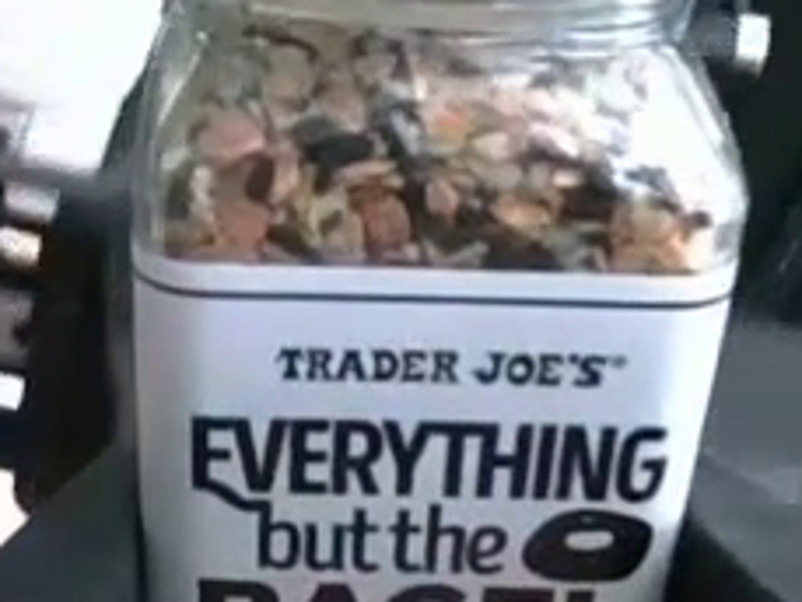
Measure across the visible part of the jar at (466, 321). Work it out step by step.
Real size ≈ 4.0 cm
Edges: (134, 321), (723, 321)
Size in pixels = 723 - 134 = 589 px
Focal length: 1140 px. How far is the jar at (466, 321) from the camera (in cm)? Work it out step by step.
Distance from the camera = focal length × real size / size in pixels = 1140 × 4.0 / 589 = 7.7 cm
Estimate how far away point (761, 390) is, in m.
0.17
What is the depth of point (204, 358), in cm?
7.7
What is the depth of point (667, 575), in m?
0.08
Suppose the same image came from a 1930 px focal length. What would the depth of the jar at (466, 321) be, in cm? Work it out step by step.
Distance from the camera = focal length × real size / size in pixels = 1930 × 4.0 / 589 = 13.1 cm
